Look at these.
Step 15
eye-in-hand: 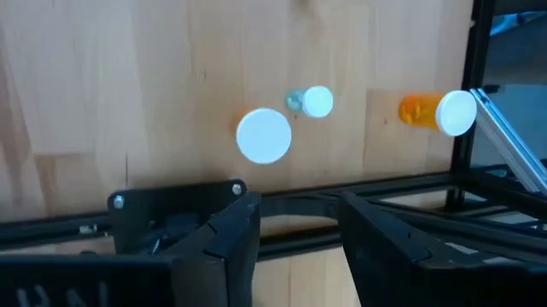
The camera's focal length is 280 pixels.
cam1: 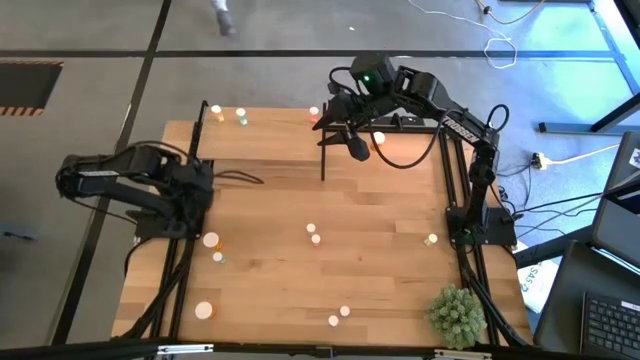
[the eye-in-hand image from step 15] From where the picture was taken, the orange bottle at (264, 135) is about 22cm away.
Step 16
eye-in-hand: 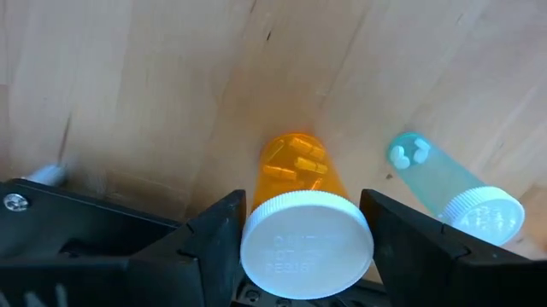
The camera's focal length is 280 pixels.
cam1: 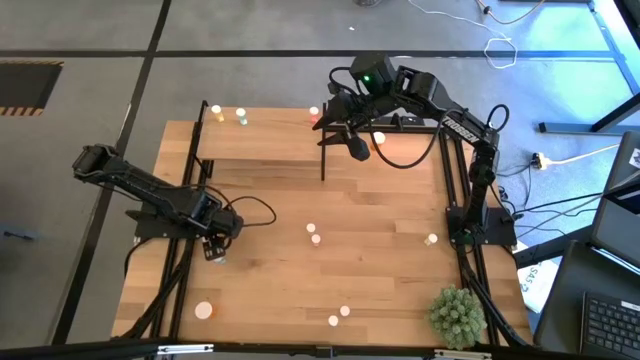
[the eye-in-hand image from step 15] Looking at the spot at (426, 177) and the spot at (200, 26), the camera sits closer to the spot at (200, 26).
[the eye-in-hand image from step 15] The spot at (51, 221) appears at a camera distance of 24cm.
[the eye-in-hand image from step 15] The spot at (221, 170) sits 28cm from the camera.
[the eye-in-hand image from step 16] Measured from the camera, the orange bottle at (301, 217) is 8cm away.
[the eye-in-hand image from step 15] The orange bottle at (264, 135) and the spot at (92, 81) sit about 16cm from each other.
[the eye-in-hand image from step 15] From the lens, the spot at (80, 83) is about 23cm away.
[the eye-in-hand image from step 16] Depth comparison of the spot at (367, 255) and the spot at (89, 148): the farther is the spot at (89, 148).
